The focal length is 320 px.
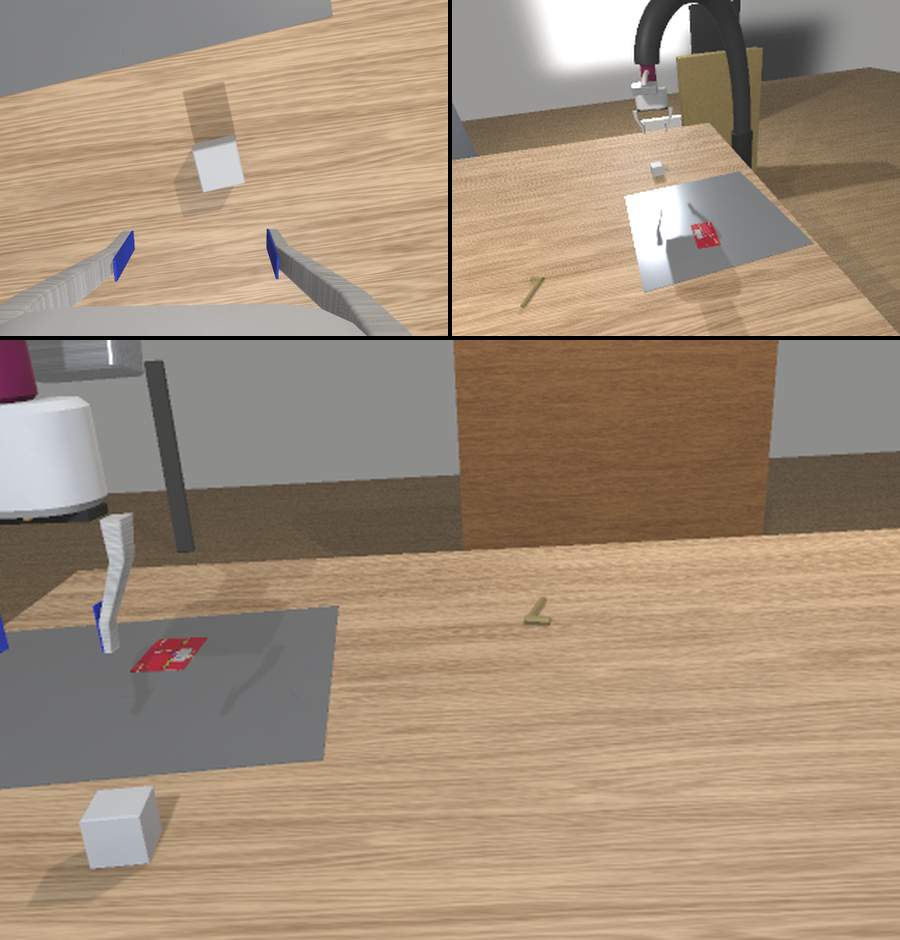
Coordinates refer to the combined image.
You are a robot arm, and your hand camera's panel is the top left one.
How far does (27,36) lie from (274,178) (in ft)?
0.812

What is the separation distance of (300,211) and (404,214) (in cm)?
10.5

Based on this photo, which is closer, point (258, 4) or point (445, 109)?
point (258, 4)

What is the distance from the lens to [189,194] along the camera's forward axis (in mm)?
305

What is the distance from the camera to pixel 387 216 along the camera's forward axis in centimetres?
31.6

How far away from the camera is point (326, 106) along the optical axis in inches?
11.35

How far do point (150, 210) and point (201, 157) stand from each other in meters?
0.088

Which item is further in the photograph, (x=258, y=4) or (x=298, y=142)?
(x=298, y=142)

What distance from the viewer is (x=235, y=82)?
0.921ft

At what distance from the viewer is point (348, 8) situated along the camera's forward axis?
26.9 centimetres

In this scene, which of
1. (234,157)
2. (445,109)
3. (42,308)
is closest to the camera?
(42,308)

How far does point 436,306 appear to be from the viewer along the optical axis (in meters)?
0.343

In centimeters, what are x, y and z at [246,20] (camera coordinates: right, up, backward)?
(1.9, 12.5, -26.8)

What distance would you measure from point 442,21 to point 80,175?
35.1cm

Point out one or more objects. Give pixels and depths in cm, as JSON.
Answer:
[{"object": "cube", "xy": [218, 163], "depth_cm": 26.0}]

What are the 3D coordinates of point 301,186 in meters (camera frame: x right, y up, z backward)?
(0.075, -0.018, -0.306)

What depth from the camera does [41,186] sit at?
0.299 metres

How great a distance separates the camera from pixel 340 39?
27.5cm
